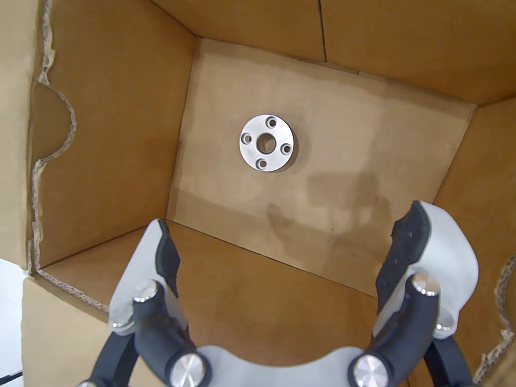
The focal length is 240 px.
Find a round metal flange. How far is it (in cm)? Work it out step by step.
Location: (267, 140)
Edges: (267, 114), (267, 171)
Span in the image = 171 - 114 = 57 px
Real span ≈ 5.8 cm
Depth = focal length * real span / span in the image = 240 * 5.8 / 57 = 24.4 cm
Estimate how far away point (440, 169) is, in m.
0.227
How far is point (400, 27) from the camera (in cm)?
12.8
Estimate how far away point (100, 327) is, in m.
0.159
